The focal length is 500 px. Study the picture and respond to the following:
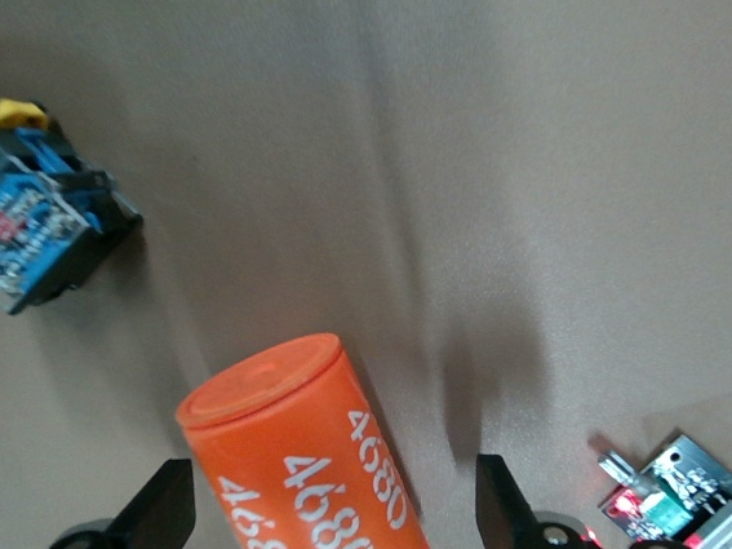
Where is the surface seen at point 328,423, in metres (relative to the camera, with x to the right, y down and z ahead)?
(-0.009, 0.035, 0.118)

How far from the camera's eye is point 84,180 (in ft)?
0.438

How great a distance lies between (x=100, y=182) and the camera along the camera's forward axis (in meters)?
0.140

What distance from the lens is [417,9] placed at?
0.133 meters

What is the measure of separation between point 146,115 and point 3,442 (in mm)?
119

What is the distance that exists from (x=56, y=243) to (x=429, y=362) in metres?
0.106

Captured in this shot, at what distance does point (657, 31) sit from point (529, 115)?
0.126 ft

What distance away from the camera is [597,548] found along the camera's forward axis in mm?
106

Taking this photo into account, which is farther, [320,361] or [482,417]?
[482,417]

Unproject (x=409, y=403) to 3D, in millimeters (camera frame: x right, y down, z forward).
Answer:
(14, 40, 155)

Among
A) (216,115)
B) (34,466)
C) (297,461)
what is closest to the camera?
(297,461)

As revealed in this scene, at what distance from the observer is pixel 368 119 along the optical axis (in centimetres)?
13.9

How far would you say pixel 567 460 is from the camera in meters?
0.156

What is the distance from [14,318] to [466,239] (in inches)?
5.60

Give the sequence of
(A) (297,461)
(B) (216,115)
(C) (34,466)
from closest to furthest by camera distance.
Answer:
(A) (297,461), (B) (216,115), (C) (34,466)

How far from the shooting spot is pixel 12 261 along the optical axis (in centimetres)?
12.4

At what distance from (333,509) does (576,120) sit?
0.119 meters

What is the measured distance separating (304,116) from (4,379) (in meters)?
0.128

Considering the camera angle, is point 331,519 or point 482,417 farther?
point 482,417

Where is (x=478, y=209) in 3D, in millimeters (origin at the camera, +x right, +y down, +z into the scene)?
(32, -18, 142)

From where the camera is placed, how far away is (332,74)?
13.7 cm

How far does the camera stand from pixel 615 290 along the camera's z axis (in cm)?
14.5

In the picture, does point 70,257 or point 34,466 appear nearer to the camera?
point 70,257
